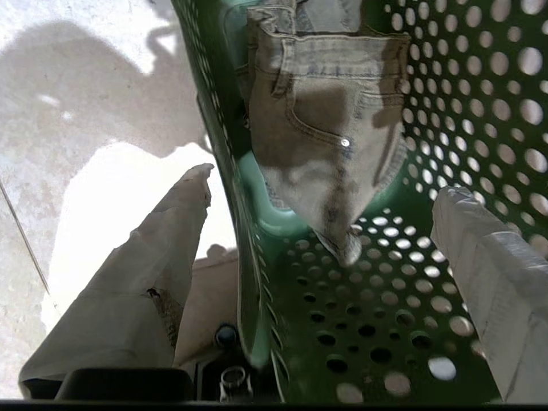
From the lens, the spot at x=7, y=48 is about 43.8 cm away.
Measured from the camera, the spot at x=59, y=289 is 51.3 cm away.
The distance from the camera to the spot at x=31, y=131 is 46.3 cm.
